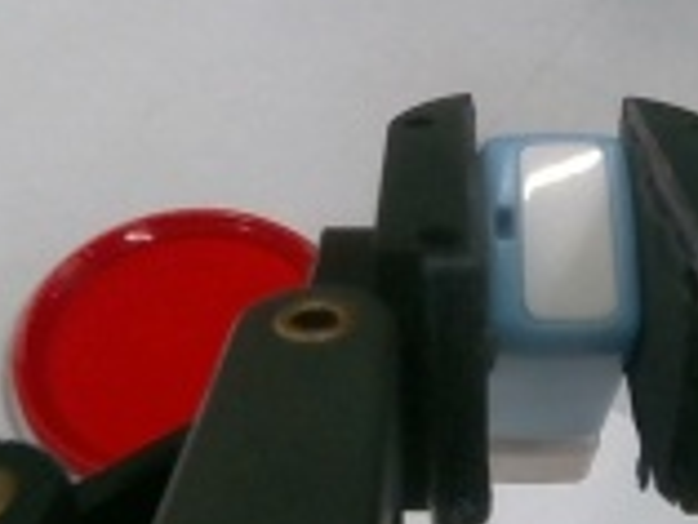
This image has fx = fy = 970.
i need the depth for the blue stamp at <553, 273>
3.9 inches

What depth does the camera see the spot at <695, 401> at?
3.3 inches

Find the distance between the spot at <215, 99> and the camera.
11.6 inches

